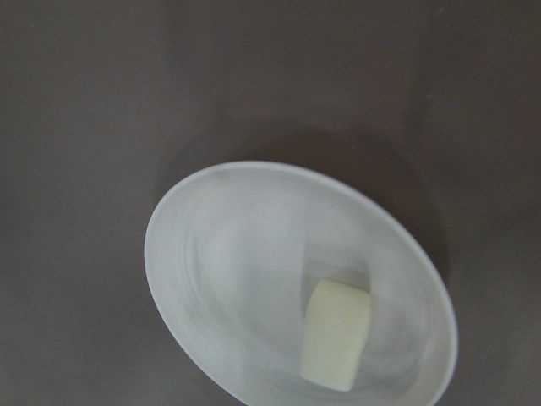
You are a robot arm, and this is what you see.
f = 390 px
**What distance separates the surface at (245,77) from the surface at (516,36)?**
11.9 centimetres or so.

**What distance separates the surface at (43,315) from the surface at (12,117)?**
22.0 centimetres or so.

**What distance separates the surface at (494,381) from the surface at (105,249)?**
28.3 centimetres or so.

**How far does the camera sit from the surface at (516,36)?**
It's 14.7 centimetres away.

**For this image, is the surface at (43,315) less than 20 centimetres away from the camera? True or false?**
False.

